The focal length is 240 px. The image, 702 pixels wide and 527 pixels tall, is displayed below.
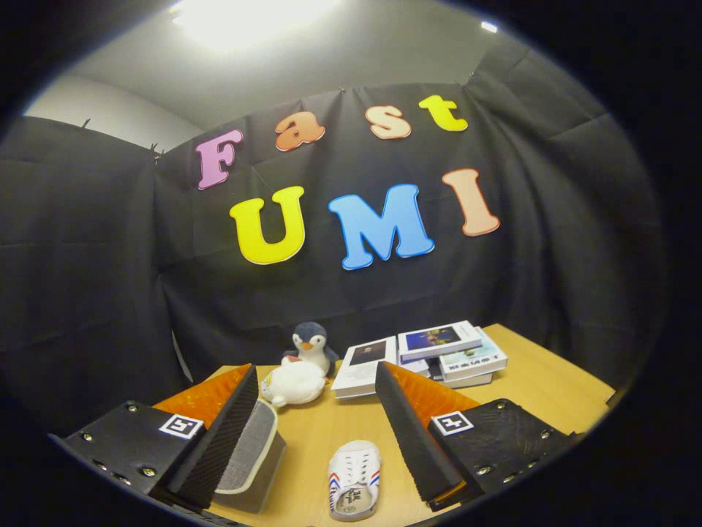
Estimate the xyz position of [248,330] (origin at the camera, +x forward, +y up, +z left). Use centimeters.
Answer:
(95.0, -34.0, 44.7)

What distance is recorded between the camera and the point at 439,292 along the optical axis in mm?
887

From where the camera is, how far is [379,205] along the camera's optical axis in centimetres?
90.9

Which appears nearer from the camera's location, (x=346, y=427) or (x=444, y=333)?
(x=346, y=427)

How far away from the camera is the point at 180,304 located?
3.193ft

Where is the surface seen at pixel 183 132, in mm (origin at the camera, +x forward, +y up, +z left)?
(1920, 1847, 1887)

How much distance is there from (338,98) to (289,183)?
60.1cm

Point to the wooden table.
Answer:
[544,392]

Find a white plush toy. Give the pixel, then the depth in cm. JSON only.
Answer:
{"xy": [294, 381], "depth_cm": 54.1}

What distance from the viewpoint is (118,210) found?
70.8 centimetres

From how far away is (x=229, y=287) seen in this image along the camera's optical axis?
960 millimetres

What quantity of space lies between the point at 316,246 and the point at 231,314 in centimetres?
52.1

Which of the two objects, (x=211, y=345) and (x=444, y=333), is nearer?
(x=444, y=333)

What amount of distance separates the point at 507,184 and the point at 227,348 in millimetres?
1531

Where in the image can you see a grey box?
(257, 454)

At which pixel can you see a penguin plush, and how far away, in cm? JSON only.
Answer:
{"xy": [310, 342], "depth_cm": 66.7}

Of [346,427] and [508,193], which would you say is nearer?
[346,427]

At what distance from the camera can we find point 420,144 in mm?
892

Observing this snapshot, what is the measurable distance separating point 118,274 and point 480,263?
157.0 cm

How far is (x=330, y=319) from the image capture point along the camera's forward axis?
922 millimetres

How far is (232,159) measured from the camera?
96.9 cm
